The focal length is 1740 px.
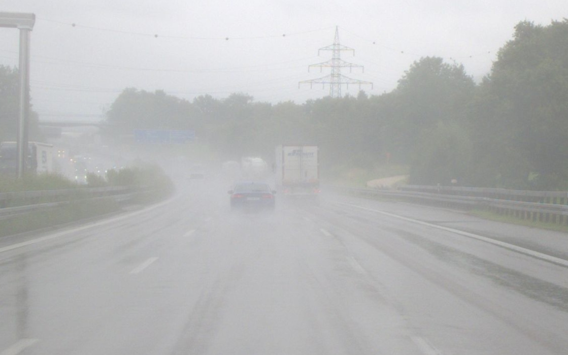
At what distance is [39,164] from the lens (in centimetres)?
6645

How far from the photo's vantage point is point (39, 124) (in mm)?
66413

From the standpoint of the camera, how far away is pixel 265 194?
67.0m

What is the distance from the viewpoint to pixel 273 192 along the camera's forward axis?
66.9 meters

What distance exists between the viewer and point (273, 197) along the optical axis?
66996mm
